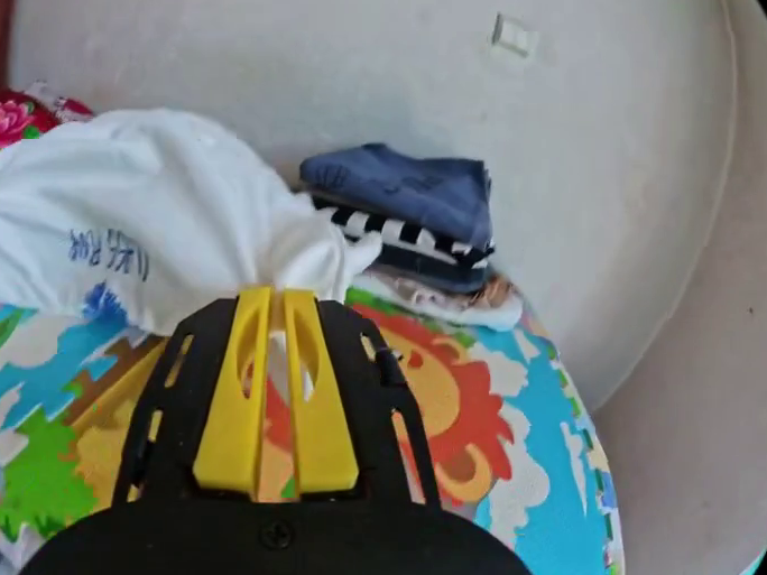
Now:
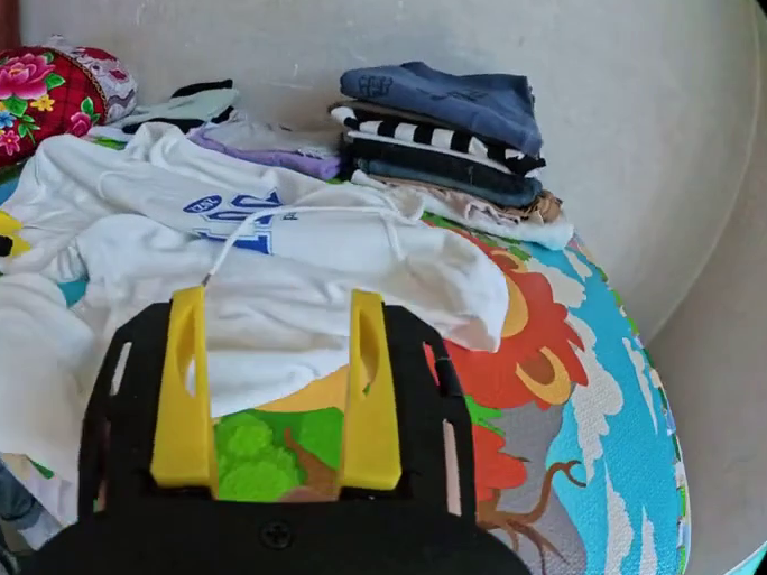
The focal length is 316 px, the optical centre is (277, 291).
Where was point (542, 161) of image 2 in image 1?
[490, 250]
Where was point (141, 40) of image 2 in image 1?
[120, 99]
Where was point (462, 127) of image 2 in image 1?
[412, 220]
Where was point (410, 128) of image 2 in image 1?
[363, 217]
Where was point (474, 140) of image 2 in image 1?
[423, 233]
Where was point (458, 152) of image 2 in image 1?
[406, 244]
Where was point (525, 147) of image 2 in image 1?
[472, 241]
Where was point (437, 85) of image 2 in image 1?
[395, 171]
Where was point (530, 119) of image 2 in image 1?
[484, 206]
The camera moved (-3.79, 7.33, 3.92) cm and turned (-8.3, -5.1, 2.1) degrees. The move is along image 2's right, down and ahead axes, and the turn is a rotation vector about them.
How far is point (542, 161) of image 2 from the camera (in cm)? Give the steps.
Same point in image 1: (490, 250)
Lens distortion: too large to triangulate
Depth by eye ≈ 44.6 cm
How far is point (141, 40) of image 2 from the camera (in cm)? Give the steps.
Same point in image 1: (120, 99)
Lens distortion: too large to triangulate
Depth by eye ≈ 86.7 cm
